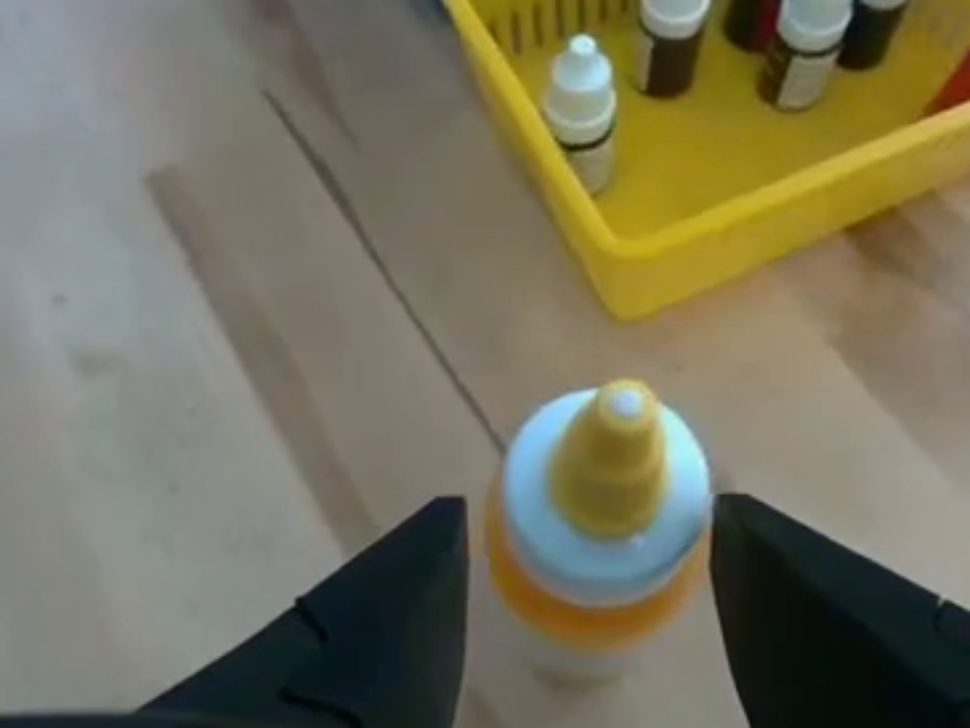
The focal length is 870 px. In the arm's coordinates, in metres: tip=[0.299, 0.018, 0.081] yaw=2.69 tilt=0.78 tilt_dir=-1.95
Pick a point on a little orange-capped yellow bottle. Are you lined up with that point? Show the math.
Little orange-capped yellow bottle: at (599, 508)
Going straight down, the gripper lands at: (610, 541)
Gap right in the picture ~ -0.001 m
Gap up in the picture ~ 0.003 m
Picture right, in the arm's axes = (cos(yaw), sin(yaw)) = (cos(2.69), sin(2.69)) = (-0.900, 0.436)
Picture up, in the arm's axes = (-sin(yaw), cos(yaw)) = (-0.436, -0.900)
Move = gap right * picture right + gap up * picture up = -0.001 * (-0.900, 0.436) + 0.003 * (-0.436, -0.900) = (0.000, -0.003) m
New position = tip + move = (0.299, 0.018) + (0.000, -0.003) = (0.299, 0.015) m
Distance to move = sqrt(0.000**2 + (-0.003)**2) = 0.003 m
Lined up (within 0.02 m)? 0.003 < 0.02, so yes
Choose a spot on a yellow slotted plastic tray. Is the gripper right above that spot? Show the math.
Yellow slotted plastic tray: at (748, 213)
Going straight down, the gripper lands at: (610, 541)
Gap right in the picture ~ 0.032 m
Gap up in the picture ~ 0.079 m
Picture right, in the arm's axes = (cos(yaw), sin(yaw)) = (cos(2.69), sin(2.69)) = (-0.900, 0.436)
Picture up, in the arm's axes = (-sin(yaw), cos(yaw)) = (-0.436, -0.900)
Move = gap right * picture right + gap up * picture up = 0.032 * (-0.900, 0.436) + 0.079 * (-0.436, -0.900) = (-0.063, -0.057) m
New position = tip + move = (0.299, 0.018) + (-0.063, -0.057) = (0.236, -0.039) m
Distance to move = sqrt((-0.063)**2 + (-0.057)**2) = 0.085 m
Lined up (within 0.02 m)? 0.085 >= 0.02, so no
